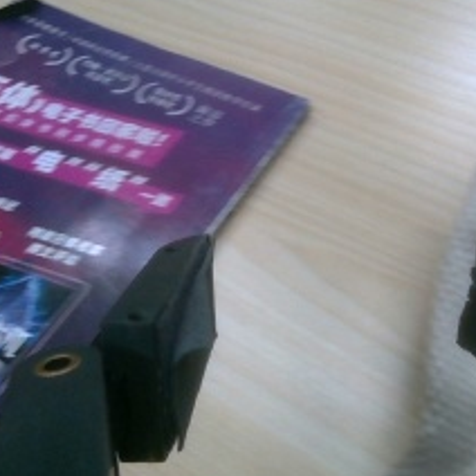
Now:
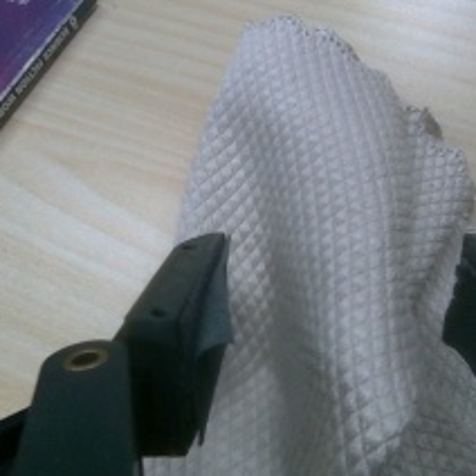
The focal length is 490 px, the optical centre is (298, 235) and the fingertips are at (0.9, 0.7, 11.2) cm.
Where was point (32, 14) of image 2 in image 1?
[262, 119]
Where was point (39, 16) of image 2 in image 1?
[268, 122]
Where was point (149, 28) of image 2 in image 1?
[354, 139]
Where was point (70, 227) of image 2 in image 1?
[300, 305]
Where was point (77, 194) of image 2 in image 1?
[305, 277]
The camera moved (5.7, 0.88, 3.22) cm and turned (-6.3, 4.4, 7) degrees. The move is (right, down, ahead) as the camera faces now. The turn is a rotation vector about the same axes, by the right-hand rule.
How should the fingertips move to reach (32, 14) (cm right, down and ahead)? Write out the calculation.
Same point in image 1: (262, 119)
Lens distortion: small
Without the rotation = (262, 119) rotated by (6.3, -4.4, -7) degrees = (204, 67)
Parallax in x = 204 - 32 = 172 px
Pixels from centre = 204 - 298 = -94 px
Depth = (focal length × move right - pixels from centre × move ahead) / parallax = (490 × 5.7 - (-94) × 3.22) / 172 = (2793 - (-302.68)) / 172 = 3095.68 / 172 = 18.0 cm
Right of the camera ≈ -9.9 cm
Down from the camera ≈ -8.2 cm
Offset = (right, down, depth) - fingertips = (-9.9, -8.2, 18.0) - (0.9, 0.7, 11.2) = (-10.8, -8.9, 6.8) cm
Between the fingers? no
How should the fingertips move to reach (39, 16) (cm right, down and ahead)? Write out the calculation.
Same point in image 1: (268, 122)
Lens distortion: small
Without the rotation = (268, 122) rotated by (6.3, -4.4, -7) degrees = (211, 69)
Parallax in x = 211 - 39 = 172 px
Pixels from centre = 211 - 298 = -87 px
Depth = (focal length × move right - pixels from centre × move ahead) / parallax = (490 × 5.7 - (-87) × 3.22) / 172 = (2793 - (-280.14)) / 172 = 3073.14 / 172 = 17.9 cm
Right of the camera = (x - centre x) × depth / focal length = (39 - 298) × 17.9 / 490 = -9.5 cm
Down from the camera = (y - centre y) × depth / focal length = (16 - 235) × 17.9 / 490 = -8.0 cm
Offset = (right, down, depth) - fingertips = (-9.5, -8.0, 17.9) - (0.9, 0.7, 11.2) = (-10.4, -8.7, 6.7) cm
Between the fingers? no
